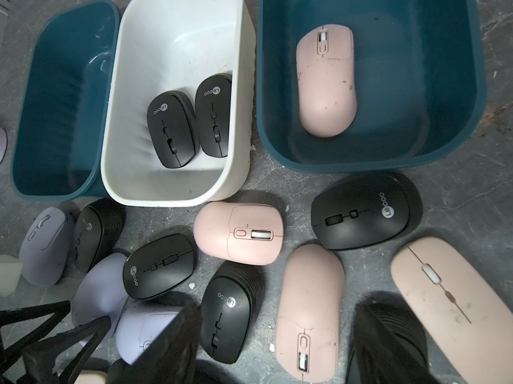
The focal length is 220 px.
### If this photo were rotated 90 degrees counterclockwise, would the pale pink oval mouse seen at column 324, row 55 be below or above the black mouse seen at column 234, row 290?
above

### If the black mouse seen at column 234, row 290 were shoved straight toward the pale pink oval mouse seen at column 324, row 55, which way would it slide in the camera's view, left or right?
right

